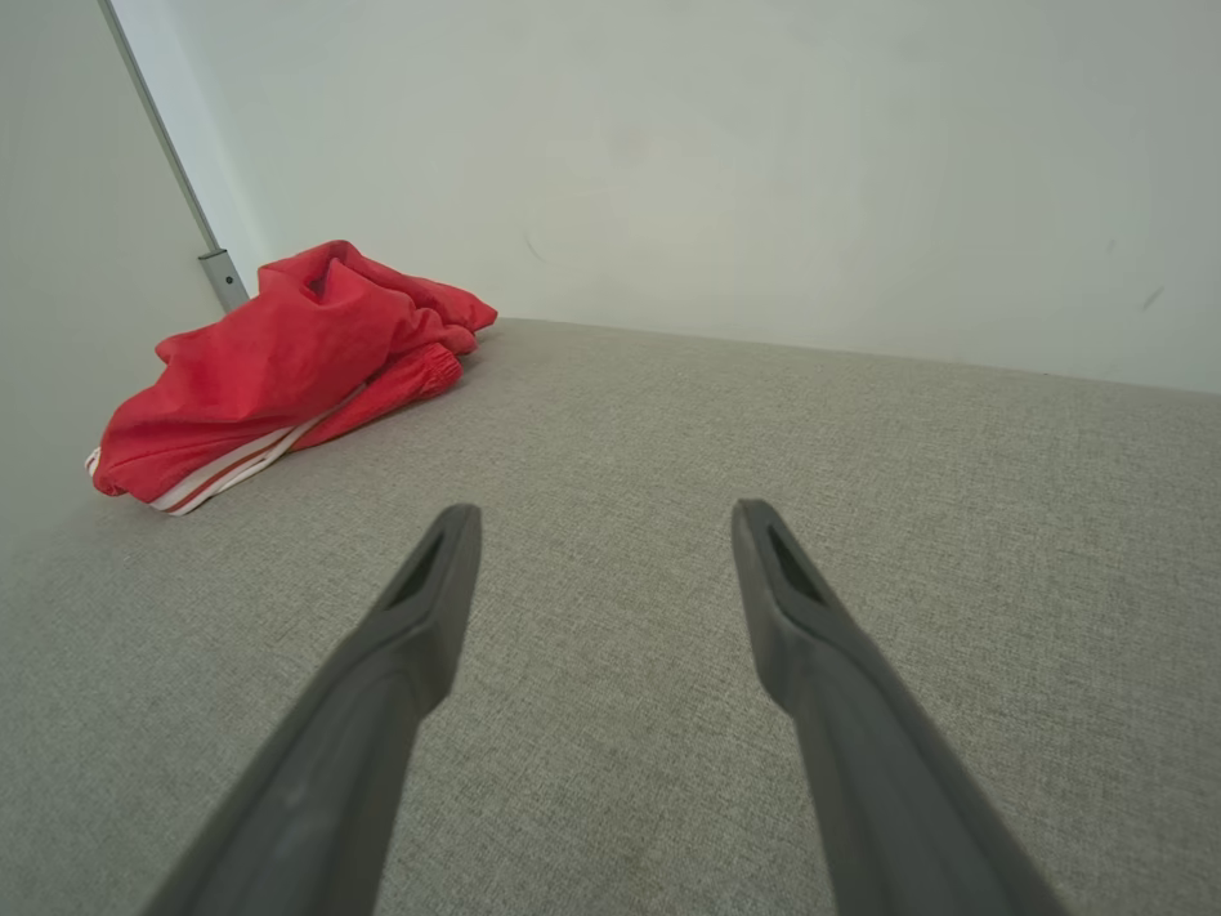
the red garment est. width: 3.4 inches.
length estimate for the red garment: 9.0 inches.
distance camera to the red garment: 14.1 inches.
